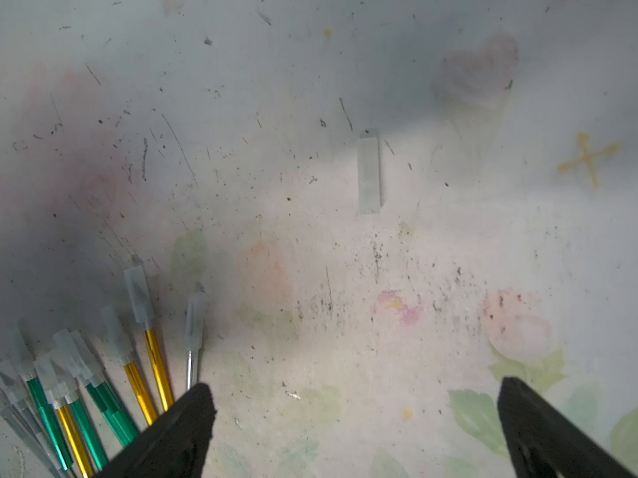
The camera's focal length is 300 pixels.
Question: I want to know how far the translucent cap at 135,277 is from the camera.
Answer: 9.2 in

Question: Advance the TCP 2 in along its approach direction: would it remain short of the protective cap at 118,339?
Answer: Yes

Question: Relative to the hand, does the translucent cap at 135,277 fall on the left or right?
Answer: Left

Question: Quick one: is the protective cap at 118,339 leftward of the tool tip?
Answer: Yes

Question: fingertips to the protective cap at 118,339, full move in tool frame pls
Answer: Left 7.7 in, down 4.1 in and forward 4.6 in

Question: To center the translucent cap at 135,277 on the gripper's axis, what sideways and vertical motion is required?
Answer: Left 6.7 in and down 2.0 in

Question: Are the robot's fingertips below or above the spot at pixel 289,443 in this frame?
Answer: Above

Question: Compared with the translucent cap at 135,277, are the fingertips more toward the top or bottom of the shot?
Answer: Bottom

